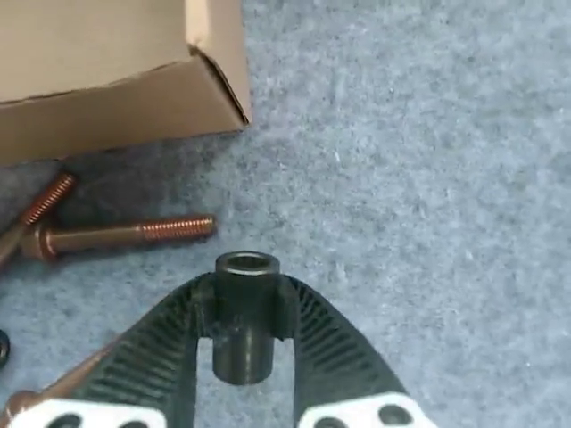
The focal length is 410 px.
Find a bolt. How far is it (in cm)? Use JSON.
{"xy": [42, 242], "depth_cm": 15.6}
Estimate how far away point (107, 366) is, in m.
0.085
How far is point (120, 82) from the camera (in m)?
0.105
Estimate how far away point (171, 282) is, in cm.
16.1
